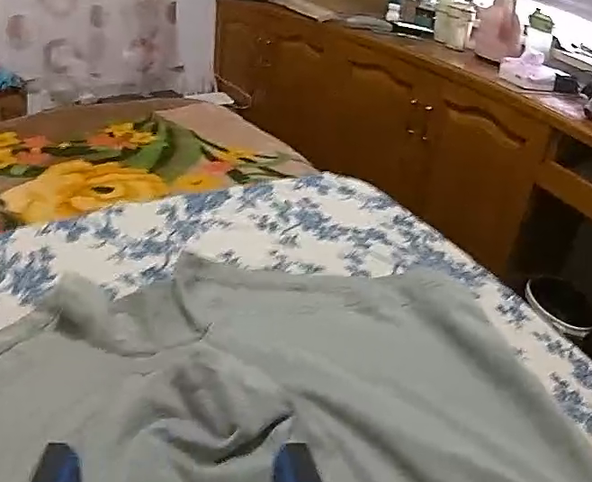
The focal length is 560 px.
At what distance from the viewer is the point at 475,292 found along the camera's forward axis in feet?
1.353

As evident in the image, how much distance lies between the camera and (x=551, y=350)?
1.208 feet

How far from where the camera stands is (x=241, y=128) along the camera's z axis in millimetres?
1427

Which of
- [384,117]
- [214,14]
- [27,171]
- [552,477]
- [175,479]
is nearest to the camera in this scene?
[175,479]

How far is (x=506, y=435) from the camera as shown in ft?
0.956

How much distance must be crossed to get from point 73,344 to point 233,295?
0.109m

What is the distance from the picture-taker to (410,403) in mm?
302

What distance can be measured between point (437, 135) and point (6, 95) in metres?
1.378

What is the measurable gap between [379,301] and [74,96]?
1931 mm

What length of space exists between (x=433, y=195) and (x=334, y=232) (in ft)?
3.822

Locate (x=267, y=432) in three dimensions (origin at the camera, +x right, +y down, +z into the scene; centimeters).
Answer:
(-1.2, 9.1, 25.3)

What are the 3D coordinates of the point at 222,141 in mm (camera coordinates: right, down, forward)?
(-173, -243, 1330)

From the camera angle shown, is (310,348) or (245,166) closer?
(310,348)

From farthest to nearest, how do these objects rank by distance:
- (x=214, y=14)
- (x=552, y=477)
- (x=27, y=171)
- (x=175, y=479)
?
(x=214, y=14) → (x=27, y=171) → (x=552, y=477) → (x=175, y=479)

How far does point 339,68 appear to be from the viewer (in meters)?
1.743

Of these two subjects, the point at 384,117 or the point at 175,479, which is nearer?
the point at 175,479

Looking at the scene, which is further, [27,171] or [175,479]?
[27,171]

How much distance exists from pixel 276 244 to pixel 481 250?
1.149 m

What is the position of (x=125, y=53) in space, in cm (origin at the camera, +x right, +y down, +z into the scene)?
(-63.4, -75.1, 201.7)

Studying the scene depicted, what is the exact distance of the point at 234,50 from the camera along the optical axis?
2194 mm

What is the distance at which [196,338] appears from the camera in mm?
317

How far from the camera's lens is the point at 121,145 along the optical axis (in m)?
1.229

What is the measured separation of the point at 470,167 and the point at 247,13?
3.722 ft
